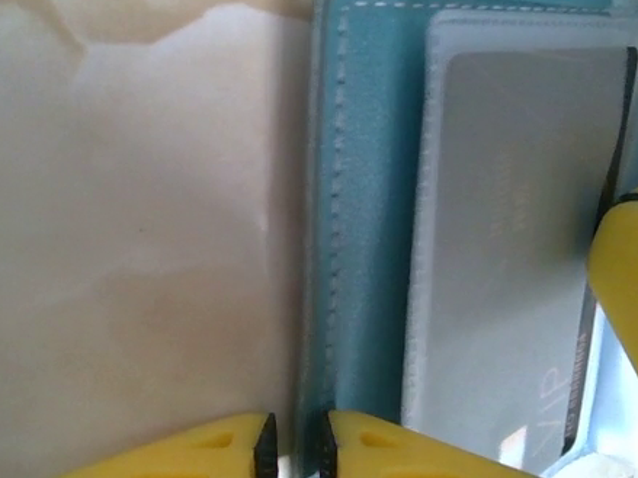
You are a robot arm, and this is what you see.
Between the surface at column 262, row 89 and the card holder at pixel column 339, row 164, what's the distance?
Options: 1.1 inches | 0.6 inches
0.6 inches
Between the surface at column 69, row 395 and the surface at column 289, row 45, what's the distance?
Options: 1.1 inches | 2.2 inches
2.2 inches
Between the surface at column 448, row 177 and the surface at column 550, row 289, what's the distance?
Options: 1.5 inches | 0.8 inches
1.5 inches
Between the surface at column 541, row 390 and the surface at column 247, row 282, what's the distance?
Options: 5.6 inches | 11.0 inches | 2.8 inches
2.8 inches
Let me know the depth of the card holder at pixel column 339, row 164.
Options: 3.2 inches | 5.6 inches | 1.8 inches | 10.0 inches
3.2 inches
